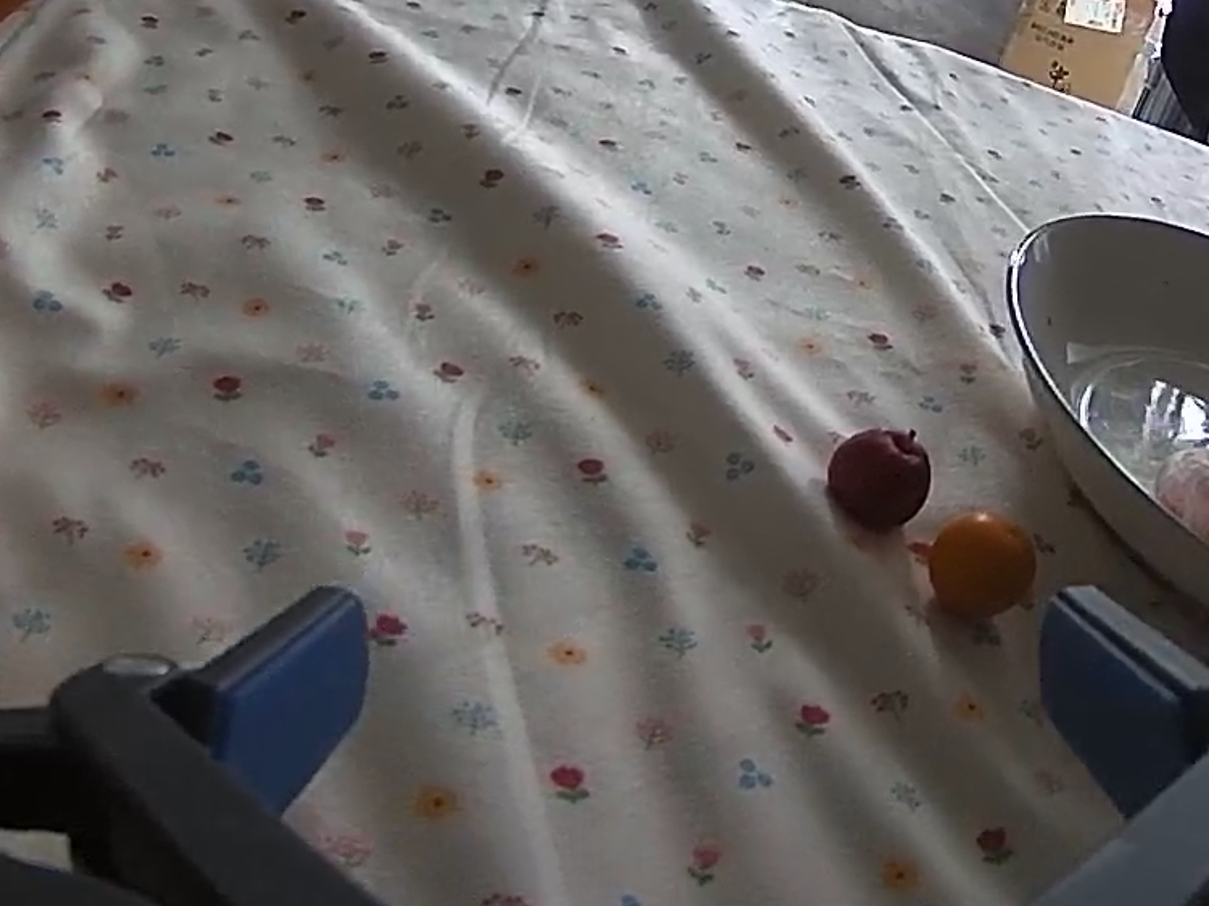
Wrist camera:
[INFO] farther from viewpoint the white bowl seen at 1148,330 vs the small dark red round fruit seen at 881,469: the white bowl
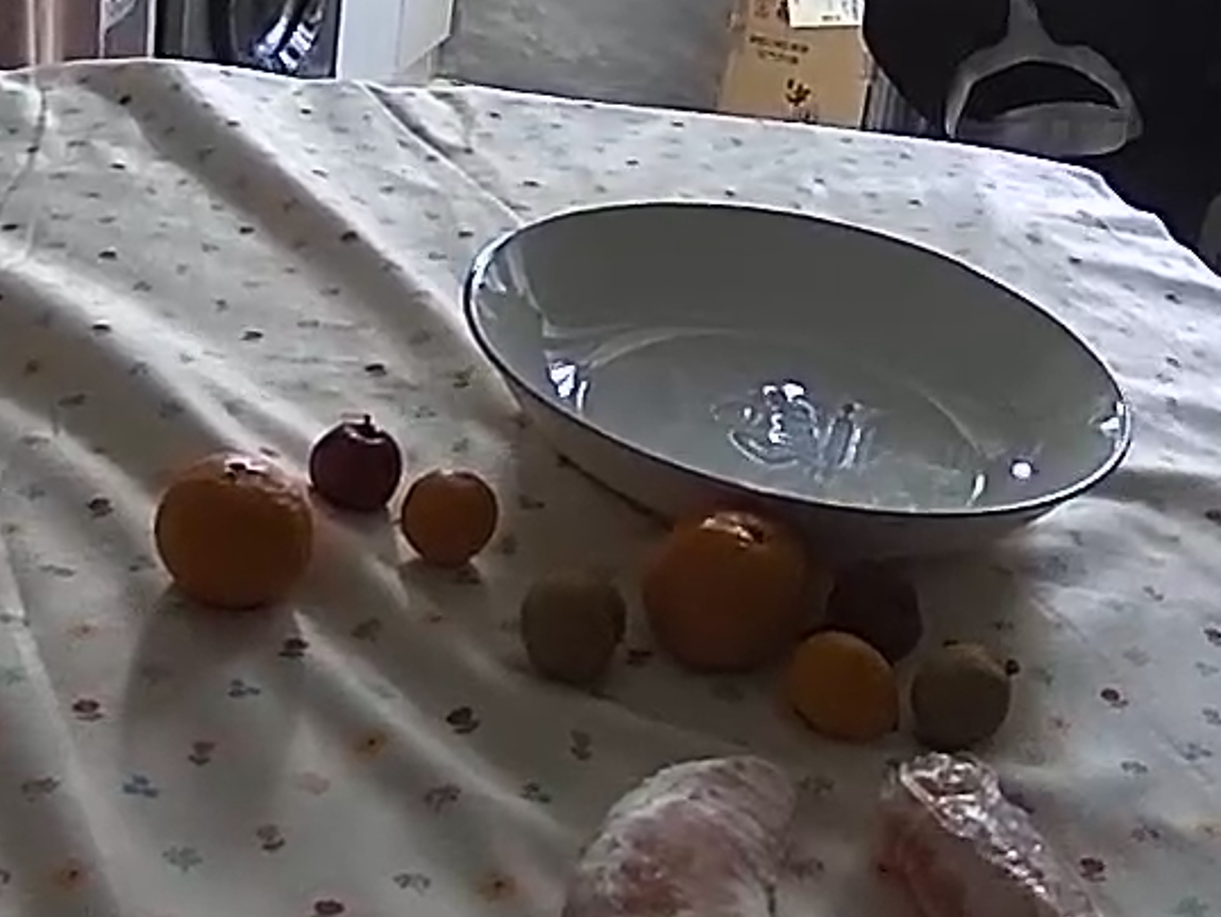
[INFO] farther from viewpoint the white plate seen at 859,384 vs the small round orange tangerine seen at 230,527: the white plate
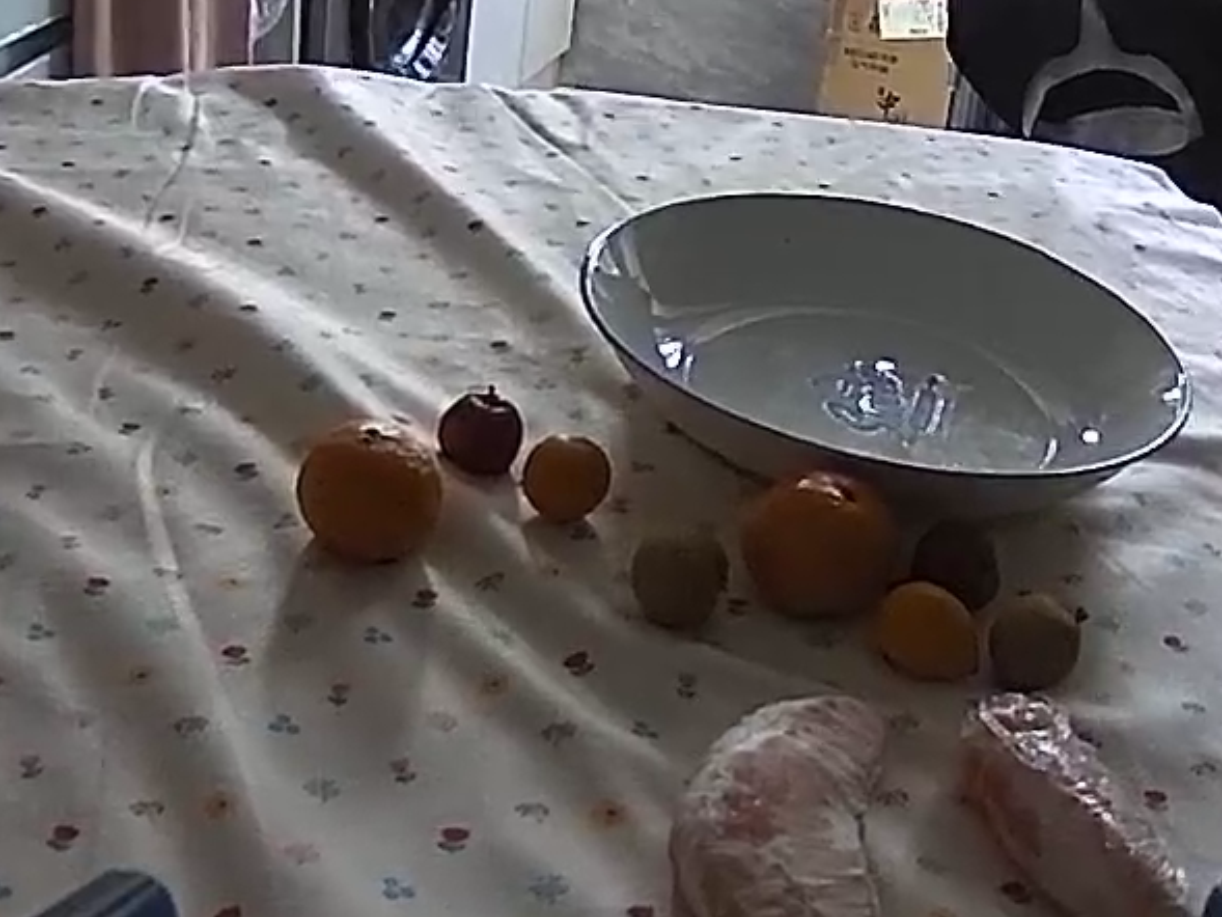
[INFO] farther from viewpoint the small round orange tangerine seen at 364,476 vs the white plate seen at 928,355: the white plate
